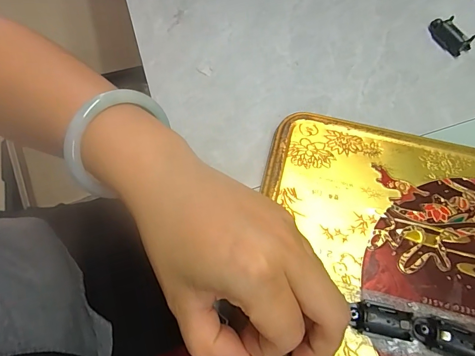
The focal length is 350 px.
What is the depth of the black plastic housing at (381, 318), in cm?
19.2
